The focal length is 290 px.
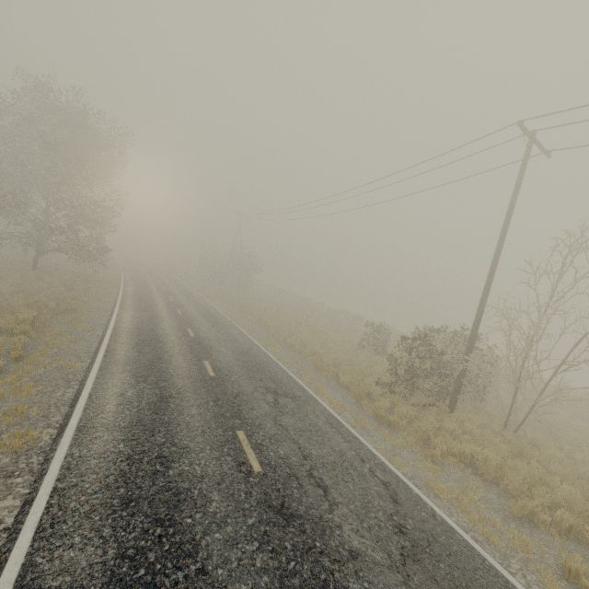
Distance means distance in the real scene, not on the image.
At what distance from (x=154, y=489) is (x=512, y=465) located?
32.6ft

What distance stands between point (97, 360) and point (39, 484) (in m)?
5.82

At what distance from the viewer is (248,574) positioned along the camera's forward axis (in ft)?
13.5

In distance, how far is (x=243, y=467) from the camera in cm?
621

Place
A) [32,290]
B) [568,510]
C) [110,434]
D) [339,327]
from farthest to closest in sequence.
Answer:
[339,327] > [32,290] > [568,510] > [110,434]

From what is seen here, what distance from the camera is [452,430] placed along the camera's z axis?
10.4m

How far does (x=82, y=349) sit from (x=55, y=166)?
1566cm

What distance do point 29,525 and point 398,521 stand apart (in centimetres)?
612

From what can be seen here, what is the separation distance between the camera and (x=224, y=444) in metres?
6.84

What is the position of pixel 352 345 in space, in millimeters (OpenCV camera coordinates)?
(4559, 4049, 23344)

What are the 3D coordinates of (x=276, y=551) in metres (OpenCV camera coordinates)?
(-0.28, 3.95, 4.53)

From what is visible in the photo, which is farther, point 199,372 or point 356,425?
point 199,372

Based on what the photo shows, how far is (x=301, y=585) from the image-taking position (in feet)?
13.5

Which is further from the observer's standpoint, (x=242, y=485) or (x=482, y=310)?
(x=482, y=310)

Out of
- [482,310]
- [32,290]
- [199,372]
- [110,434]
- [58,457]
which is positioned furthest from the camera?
[32,290]

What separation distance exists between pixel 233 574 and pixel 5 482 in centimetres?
423

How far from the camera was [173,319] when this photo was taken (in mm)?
17562

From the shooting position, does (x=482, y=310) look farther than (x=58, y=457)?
Yes

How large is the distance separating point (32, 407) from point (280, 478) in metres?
6.25

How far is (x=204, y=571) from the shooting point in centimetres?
403

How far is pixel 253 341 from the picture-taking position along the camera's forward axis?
55.6 ft
